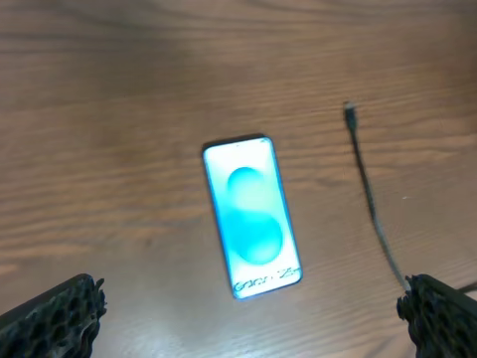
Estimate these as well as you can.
Operator: What's the forward offset of the phone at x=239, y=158 from the fingertips along the tool axis?
Robot: 0.243 m
Operator: Is the closest approach of the TCP's axis to the phone within 0.03 m?
Robot: No
